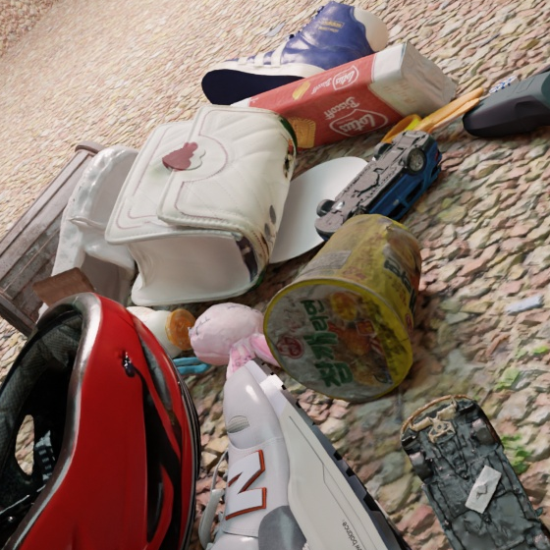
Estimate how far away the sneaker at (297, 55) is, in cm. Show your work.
Edge pixels: (201, 83), (380, 19)
Real size across the view ≈ 21.0 cm
Apparent size = √((380 - 201)² + (83 - 19)²) = 190 px
Focal length ≈ 900 px
Depth = focal length × real size / apparent size = 900 × 21.0 / 190 = 99.5 cm
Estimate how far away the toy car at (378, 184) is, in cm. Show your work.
Edge pixels: (323, 240), (432, 136)
Real size across the view ≈ 12.2 cm
Apparent size = √((432 - 323)² + (240 - 136)²) = 151 px
Depth = focal length × real size / apparent size = 900 × 12.2 / 151 = 72.7 cm
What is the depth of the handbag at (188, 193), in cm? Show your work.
Edge pixels: (203, 106), (202, 302)
Real size across the view ≈ 17.8 cm
Apparent size = √((203 - 202)² + (302 - 106)²) = 196 px
Depth = focal length × real size / apparent size = 900 × 17.8 / 196 = 81.7 cm
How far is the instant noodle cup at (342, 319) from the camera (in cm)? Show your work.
Edge pixels: (358, 215), (358, 402)
Real size across the view ≈ 12.8 cm
Apparent size = 402 - 215 = 187 px
Depth = focal length × real size / apparent size = 900 × 12.8 / 187 = 61.6 cm
